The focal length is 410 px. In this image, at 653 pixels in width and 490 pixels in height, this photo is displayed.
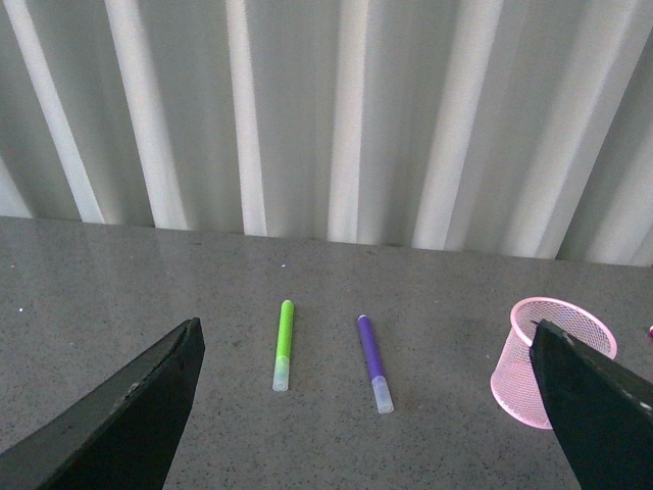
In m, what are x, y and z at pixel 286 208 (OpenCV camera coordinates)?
(-0.066, -0.070, 0.675)

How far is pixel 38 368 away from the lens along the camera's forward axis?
0.43 metres

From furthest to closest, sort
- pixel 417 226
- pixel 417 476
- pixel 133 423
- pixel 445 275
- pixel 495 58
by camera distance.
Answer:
pixel 417 226 → pixel 445 275 → pixel 495 58 → pixel 417 476 → pixel 133 423

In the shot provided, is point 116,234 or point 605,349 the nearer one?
point 605,349

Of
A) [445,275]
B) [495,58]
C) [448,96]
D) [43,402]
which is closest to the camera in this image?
[43,402]

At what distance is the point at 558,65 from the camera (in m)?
0.54

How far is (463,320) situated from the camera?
534 millimetres

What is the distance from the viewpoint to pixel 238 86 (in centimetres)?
55.4

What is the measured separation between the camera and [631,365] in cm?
47.5

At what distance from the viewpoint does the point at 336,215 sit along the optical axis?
671mm

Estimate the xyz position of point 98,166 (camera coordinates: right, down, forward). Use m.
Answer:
(-0.368, -0.136, 0.654)

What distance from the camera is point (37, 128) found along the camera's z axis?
640 mm

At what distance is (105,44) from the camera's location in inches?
22.38

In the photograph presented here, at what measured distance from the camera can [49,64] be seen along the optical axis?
21.61 inches

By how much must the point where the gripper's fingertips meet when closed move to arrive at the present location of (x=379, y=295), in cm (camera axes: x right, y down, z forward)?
(6.5, 4.1, 47.0)

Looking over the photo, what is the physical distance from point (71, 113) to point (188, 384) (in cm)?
64.9

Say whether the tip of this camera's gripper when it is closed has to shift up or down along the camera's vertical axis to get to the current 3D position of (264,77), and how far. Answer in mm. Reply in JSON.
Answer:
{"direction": "up", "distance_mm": 255}

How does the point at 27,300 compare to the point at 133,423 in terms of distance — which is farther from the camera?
the point at 27,300

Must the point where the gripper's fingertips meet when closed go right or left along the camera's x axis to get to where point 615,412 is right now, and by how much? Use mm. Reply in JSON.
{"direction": "right", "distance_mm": 44}

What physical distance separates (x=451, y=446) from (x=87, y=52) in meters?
0.68

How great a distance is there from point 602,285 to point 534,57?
351 mm

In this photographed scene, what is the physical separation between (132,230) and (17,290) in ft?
0.64

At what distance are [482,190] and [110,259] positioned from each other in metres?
0.59

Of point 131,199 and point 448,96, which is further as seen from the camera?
point 131,199

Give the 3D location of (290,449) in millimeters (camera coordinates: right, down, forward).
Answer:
(-32, 180, 367)

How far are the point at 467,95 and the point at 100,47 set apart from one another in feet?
1.70

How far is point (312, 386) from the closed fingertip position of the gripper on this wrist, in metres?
0.35
